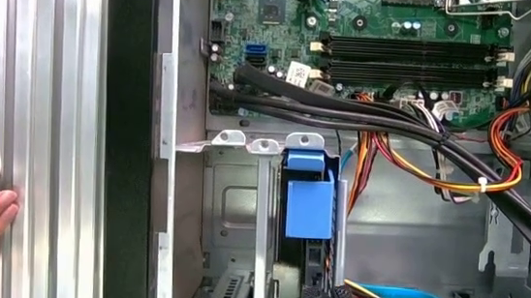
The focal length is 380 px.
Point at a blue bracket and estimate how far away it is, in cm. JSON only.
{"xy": [309, 219], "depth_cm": 17.5}
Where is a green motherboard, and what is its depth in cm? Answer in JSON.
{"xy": [256, 6], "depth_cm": 30.8}
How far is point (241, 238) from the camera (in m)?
0.331
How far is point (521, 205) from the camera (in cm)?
22.9
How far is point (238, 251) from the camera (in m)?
0.331
